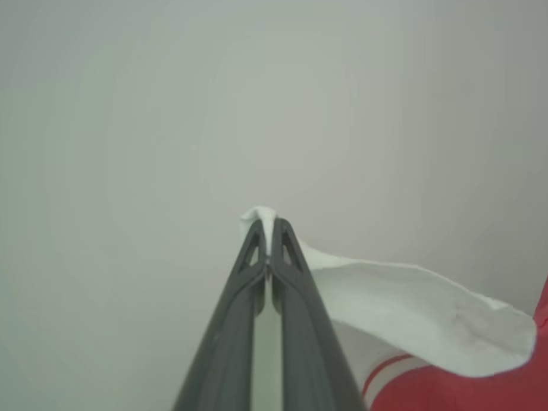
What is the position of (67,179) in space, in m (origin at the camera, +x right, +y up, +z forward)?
(-0.235, 0.029, 0.317)

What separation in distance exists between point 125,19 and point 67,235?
25.3cm

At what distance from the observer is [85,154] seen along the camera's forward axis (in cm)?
32.0

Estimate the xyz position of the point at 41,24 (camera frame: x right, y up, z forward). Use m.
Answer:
(-0.246, 0.194, 0.294)

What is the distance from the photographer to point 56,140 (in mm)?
309

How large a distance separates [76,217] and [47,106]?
0.411ft

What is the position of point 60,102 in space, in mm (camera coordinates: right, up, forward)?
(-234, 114, 307)

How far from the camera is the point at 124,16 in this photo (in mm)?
316

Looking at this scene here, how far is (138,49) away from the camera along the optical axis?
1.066ft

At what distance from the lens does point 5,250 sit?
302mm

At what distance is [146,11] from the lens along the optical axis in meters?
0.322

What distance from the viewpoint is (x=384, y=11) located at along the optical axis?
400mm

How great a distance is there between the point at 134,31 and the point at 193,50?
0.066 meters

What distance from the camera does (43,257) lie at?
0.313m

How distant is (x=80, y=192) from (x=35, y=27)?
18.0 cm

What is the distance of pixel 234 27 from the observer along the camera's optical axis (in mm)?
352
